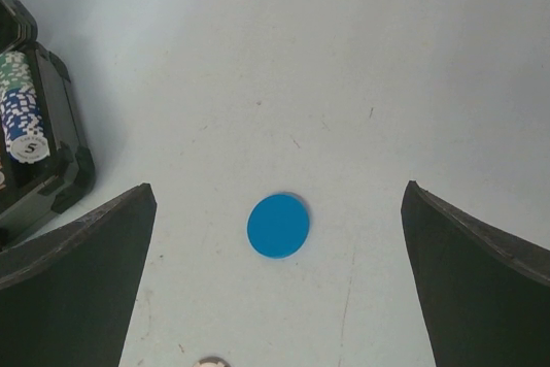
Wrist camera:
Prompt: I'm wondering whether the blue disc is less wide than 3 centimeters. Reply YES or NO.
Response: NO

